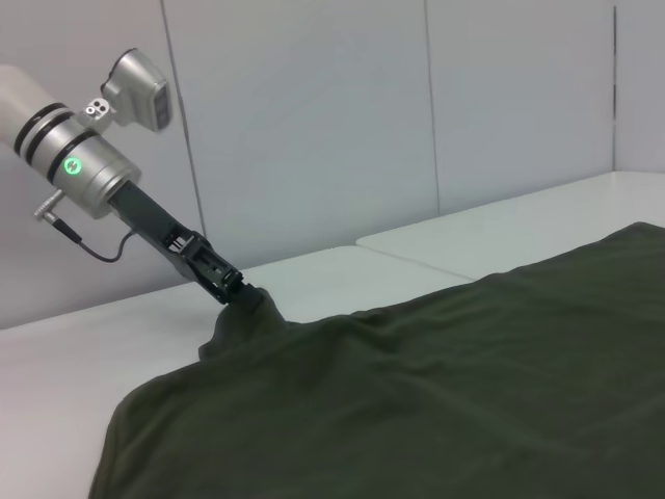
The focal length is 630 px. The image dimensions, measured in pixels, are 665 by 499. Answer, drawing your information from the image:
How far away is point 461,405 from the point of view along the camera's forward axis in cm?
43.8

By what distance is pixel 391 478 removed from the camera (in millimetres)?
368

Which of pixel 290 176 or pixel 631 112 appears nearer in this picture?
pixel 290 176

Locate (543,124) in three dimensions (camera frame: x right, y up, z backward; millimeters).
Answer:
(362, 224, -1118)

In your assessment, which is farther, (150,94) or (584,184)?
(584,184)

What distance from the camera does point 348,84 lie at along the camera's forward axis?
0.928m

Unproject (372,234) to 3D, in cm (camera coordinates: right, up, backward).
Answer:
(5.3, 2.6, -97.6)

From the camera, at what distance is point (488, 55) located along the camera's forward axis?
1034 mm

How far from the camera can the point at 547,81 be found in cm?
109.7

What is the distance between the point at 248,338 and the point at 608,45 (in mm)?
903

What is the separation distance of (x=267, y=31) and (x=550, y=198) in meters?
0.547

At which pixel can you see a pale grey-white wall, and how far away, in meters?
(313, 115), 0.911 meters

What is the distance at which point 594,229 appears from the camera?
85.3 cm

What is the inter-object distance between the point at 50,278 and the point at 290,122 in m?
0.377

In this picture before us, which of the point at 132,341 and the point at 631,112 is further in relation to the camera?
the point at 631,112

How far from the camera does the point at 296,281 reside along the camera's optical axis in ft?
2.570

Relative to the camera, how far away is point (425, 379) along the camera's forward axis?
0.477 meters

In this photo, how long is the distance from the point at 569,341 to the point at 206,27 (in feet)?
1.927
